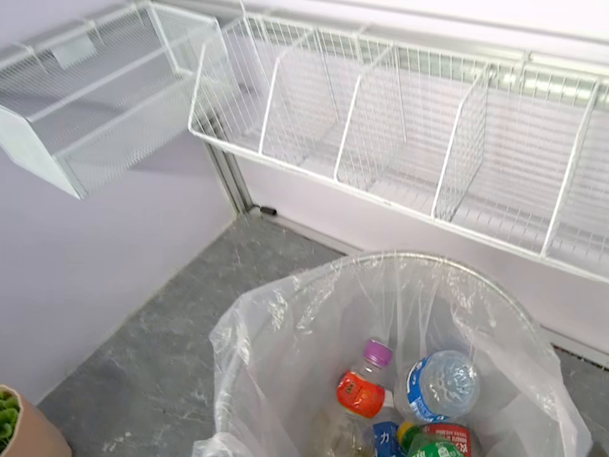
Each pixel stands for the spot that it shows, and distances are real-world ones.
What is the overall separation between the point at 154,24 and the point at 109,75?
0.10m

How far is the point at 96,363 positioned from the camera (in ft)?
2.49

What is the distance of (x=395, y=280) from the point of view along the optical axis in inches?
15.95

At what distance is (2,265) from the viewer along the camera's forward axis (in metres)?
0.69

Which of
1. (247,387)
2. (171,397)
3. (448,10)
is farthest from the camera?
(171,397)

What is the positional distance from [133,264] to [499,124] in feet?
2.21

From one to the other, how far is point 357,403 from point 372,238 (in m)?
0.35

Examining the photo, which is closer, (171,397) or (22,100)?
(22,100)

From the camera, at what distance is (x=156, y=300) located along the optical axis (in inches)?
32.43

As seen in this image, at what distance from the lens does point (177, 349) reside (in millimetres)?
738

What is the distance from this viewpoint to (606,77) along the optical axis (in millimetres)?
334

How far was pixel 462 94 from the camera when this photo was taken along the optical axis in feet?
1.52

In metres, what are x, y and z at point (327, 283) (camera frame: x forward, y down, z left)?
(0.401, 0.050, -0.026)

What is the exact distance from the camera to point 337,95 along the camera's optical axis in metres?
0.60

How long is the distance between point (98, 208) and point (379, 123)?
475 mm

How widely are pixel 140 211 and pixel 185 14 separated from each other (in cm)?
32.7

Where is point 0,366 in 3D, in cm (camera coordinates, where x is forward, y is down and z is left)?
(72.6, 19.2, 42.5)

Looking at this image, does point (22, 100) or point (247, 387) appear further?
point (22, 100)

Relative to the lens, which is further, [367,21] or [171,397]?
[171,397]

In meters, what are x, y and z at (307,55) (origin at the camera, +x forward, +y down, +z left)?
(0.584, -0.219, -0.012)

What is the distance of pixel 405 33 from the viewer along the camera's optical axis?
1.519 feet

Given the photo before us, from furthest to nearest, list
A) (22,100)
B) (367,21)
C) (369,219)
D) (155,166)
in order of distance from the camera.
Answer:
(155,166) > (369,219) > (22,100) > (367,21)

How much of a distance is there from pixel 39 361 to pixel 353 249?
524 mm
